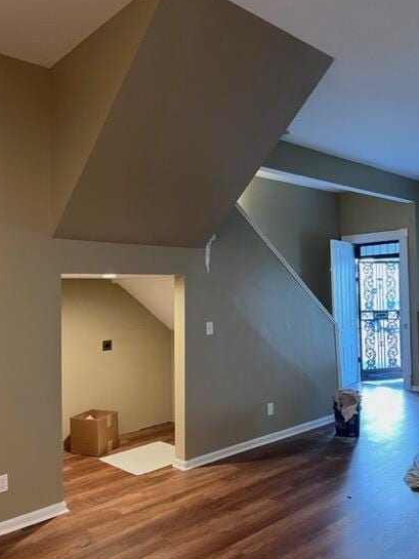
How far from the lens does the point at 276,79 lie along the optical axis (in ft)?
9.93

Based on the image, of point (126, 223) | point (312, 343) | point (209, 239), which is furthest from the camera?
point (312, 343)

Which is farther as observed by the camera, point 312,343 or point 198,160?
point 312,343

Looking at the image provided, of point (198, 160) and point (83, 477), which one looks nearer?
point (198, 160)

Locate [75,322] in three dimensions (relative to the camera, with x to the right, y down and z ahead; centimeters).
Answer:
(-128, 41, 469)

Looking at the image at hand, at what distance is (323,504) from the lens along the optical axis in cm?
332

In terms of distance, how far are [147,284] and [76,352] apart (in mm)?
925

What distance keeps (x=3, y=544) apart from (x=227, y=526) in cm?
131

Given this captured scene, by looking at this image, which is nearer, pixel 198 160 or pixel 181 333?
pixel 198 160

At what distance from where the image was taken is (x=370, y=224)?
729 centimetres

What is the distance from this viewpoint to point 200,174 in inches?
134

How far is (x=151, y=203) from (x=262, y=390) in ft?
7.21

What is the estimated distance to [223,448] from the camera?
429cm

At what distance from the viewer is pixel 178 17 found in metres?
2.41

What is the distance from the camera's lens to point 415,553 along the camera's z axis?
266 centimetres

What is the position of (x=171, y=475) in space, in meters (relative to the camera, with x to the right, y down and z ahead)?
(-0.30, 1.55, 3.90)

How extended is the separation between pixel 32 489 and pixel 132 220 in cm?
187

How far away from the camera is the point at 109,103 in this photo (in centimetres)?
267

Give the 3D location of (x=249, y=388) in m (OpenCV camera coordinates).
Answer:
(0.37, 1.00, 4.52)

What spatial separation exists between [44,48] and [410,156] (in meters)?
4.23

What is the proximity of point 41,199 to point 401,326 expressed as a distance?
5459 mm

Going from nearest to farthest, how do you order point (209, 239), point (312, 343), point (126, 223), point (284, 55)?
point (284, 55) < point (126, 223) < point (209, 239) < point (312, 343)

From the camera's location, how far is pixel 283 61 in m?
2.95
